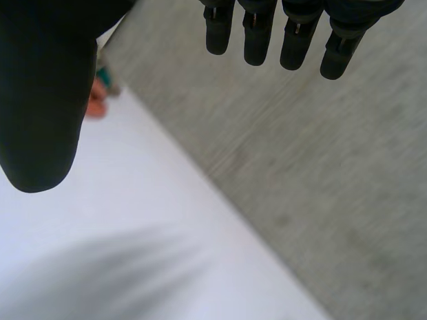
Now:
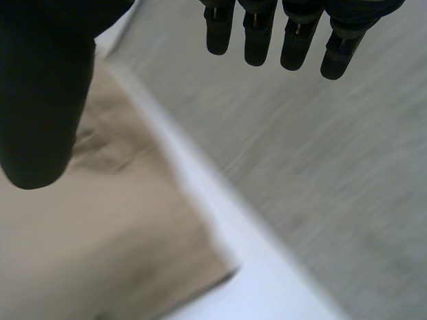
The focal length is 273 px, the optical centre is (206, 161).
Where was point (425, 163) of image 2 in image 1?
[398, 164]
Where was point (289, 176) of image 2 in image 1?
[272, 178]
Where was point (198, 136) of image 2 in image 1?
[182, 138]
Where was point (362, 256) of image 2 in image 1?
[342, 255]
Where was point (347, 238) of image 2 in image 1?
[328, 238]
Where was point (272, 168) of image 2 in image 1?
[255, 170]
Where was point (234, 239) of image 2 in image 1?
[220, 233]
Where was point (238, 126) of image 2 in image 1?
[223, 129]
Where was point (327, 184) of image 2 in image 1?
[309, 185]
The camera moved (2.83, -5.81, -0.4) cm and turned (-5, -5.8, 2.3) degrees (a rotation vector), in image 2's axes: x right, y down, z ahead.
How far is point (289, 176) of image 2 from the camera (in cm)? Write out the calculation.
In image 1: (272, 178)
Lens distortion: small
Without the rotation = (272, 178) rotated by (5, 5.8, -2.3) degrees = (302, 151)
Disparity in y = 151 − 176 = -25 px
Pixels from centre = 151 − 161 = -10 px
Depth = (focal length × move down − pixels from centre × move ahead) / disparity = (273 × (-5.81) − (-10) × (-0.4)) / (-25) = (-1586.13 − 4) / (-25) = -1590.13 / (-25) = 63.6 cm
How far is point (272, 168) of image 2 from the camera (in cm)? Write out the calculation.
In image 1: (255, 170)
Lens distortion: small
Without the rotation = (255, 170) rotated by (5, 5.8, -2.3) degrees = (284, 143)
Disparity in y = 143 − 168 = -25 px
Pixels from centre = 143 − 161 = -18 px
Depth = (focal length × move down − pixels from centre × move ahead) / disparity = (273 × (-5.81) − (-18) × (-0.4)) / (-25) = (-1586.13 − 7.2) / (-25) = -1593.33 / (-25) = 63.7 cm
